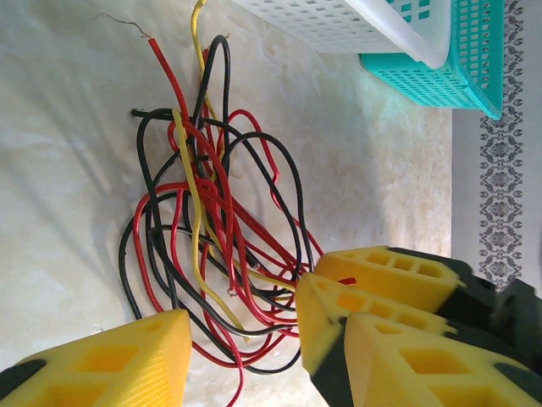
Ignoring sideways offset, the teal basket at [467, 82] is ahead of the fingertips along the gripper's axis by 11 in.
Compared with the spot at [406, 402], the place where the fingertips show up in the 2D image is higher.
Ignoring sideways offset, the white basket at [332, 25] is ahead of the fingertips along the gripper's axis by 8 in.
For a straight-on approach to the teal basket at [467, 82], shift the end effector 8 in right and 2 in up.
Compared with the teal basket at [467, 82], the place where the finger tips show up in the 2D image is lower.
